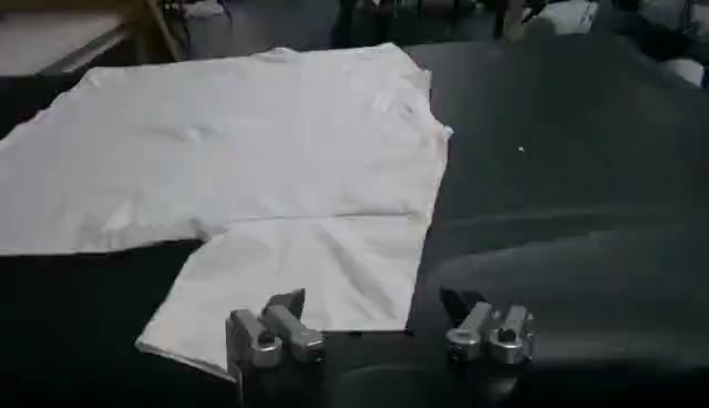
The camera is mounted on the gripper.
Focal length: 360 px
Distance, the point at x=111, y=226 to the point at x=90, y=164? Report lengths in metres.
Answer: Around 0.146m, point to point.
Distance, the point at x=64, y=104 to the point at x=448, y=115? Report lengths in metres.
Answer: Around 0.614m, point to point.
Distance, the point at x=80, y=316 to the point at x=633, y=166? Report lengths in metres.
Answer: Around 0.557m, point to point.
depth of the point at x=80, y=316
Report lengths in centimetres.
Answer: 28.8cm.
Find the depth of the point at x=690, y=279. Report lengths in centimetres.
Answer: Its depth is about 28.0cm.
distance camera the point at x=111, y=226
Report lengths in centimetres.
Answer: 35.8cm, roughly.
